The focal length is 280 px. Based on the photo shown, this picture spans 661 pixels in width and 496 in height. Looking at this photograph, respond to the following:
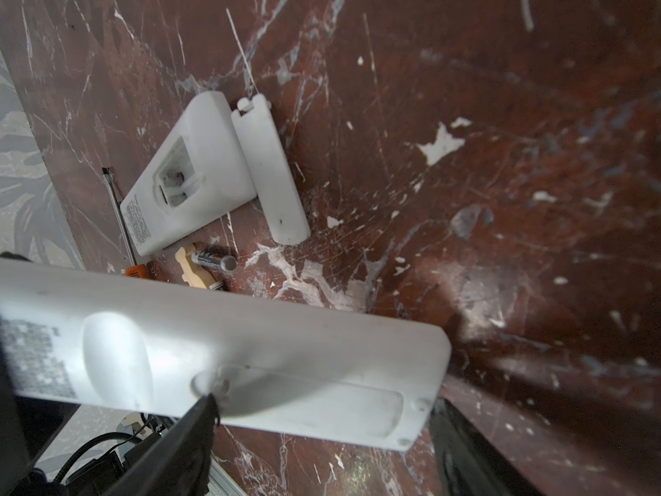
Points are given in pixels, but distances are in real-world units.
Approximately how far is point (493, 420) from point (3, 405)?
6.67 inches

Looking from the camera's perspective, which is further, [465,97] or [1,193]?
[1,193]

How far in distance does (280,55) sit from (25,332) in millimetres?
124

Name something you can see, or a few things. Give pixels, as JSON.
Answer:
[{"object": "orange handle", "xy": [139, 271]}]

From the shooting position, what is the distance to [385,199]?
0.10 metres

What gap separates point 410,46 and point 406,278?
0.07 m

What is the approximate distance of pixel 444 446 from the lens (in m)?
0.08

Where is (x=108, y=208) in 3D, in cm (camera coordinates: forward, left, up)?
(32.3, 26.6, 4.5)

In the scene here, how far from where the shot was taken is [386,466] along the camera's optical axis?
5.69 inches

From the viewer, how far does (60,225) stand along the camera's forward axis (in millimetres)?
560

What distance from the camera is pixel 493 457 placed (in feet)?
0.22

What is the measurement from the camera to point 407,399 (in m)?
0.09

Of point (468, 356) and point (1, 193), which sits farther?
point (1, 193)

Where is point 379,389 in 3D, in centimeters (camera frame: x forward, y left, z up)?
(8.5, -1.5, -4.0)

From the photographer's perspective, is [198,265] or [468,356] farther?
[198,265]

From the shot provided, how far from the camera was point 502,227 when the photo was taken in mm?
83

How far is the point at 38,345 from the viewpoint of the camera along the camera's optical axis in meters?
0.08

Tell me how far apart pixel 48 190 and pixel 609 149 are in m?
0.80
